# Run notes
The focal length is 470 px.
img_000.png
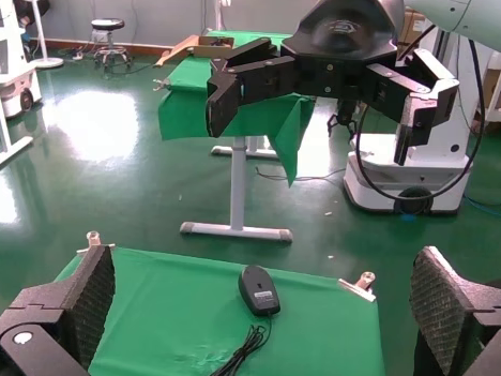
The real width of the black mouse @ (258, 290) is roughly 6.4 centimetres.
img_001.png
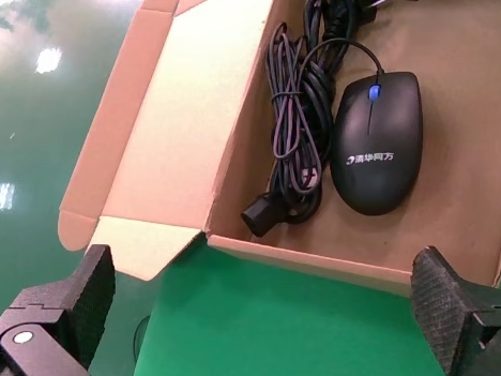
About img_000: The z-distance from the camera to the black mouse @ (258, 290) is 83.4 centimetres.
